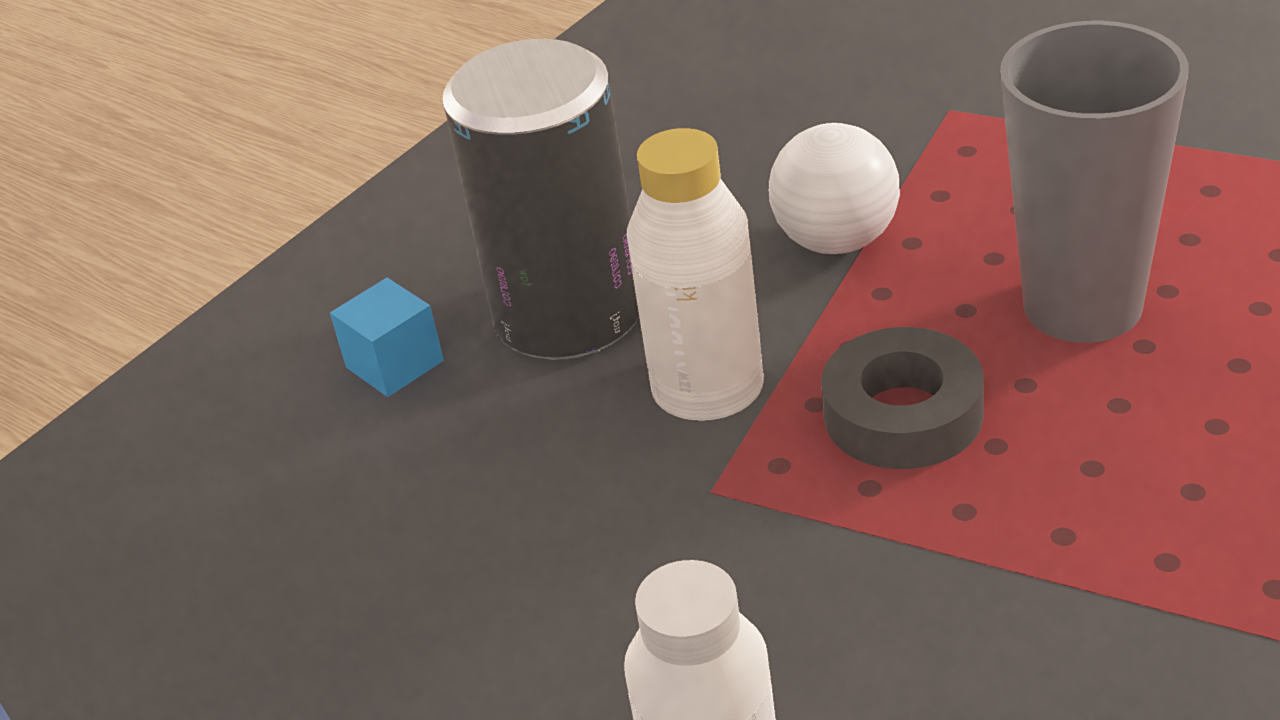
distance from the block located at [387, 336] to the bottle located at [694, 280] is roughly 14.3 cm
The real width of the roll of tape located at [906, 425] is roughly 6.1 cm.
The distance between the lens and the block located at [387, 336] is 75.0 cm.
